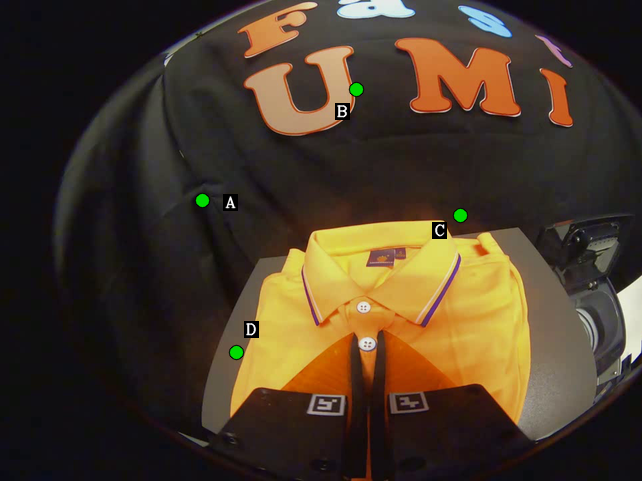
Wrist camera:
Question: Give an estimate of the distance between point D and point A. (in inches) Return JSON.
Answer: {"value_in": 23.4}

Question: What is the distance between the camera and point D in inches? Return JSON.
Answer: {"value_in": 7.5}

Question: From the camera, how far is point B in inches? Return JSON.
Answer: {"value_in": 17.1}

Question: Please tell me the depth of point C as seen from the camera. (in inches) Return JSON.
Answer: {"value_in": 24.7}

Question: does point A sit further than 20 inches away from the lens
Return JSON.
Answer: {"value": true}

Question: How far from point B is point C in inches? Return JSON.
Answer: {"value_in": 22.9}

